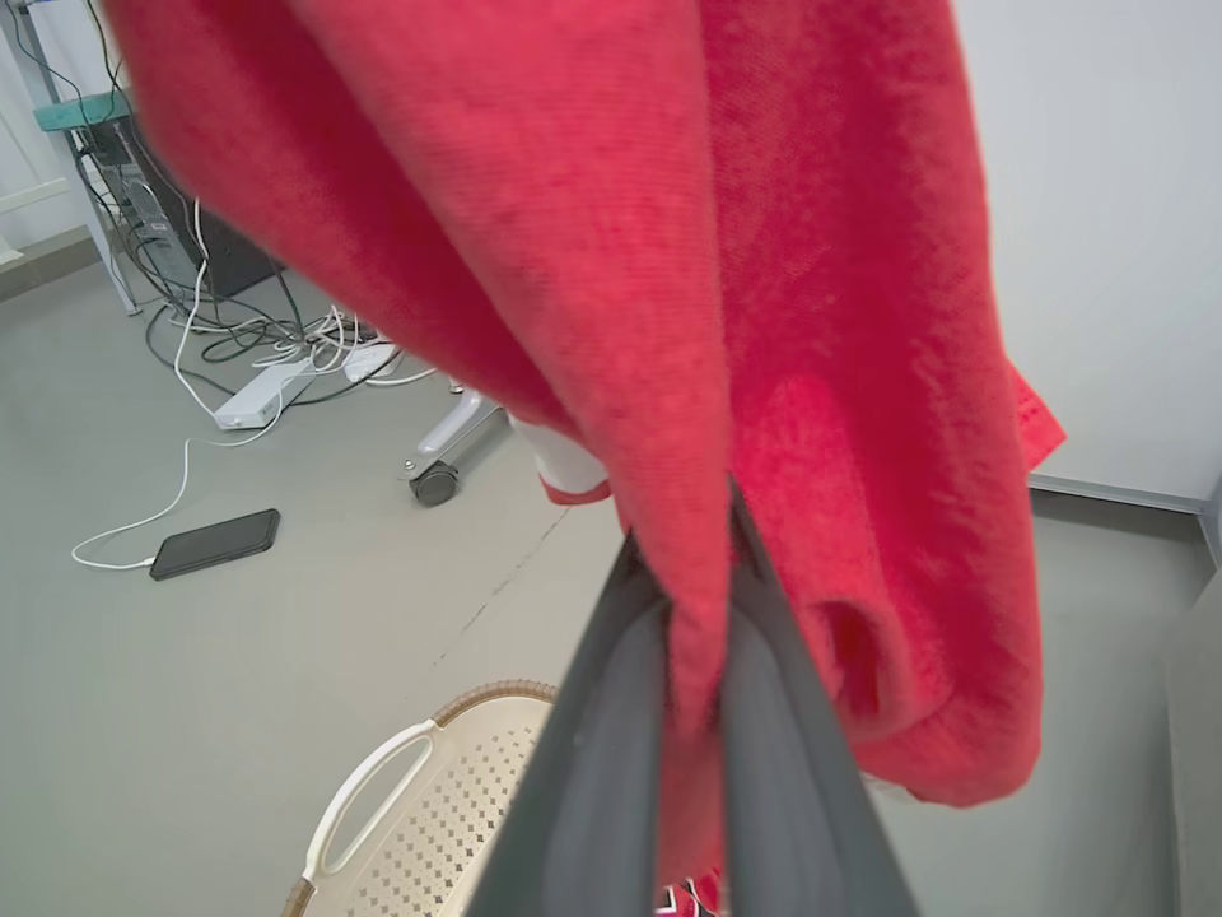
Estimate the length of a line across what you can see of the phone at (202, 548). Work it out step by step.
Actual span ~ 17.1 cm
Endpoints: (153, 562), (277, 527)
Apparent span = sqrt((277 - 153)**2 + (562 - 527)**2) = 129 px
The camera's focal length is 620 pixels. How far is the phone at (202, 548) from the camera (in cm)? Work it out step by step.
Distance = focal length * actual span / apparent span = 620 * 17.1 / 129 = 82.2 cm
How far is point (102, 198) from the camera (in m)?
1.44
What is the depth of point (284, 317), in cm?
145.7
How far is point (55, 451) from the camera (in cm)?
110.3
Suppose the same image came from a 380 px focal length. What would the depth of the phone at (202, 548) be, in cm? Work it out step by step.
Distance = focal length * actual span / apparent span = 380 * 17.1 / 129 = 50.4 cm
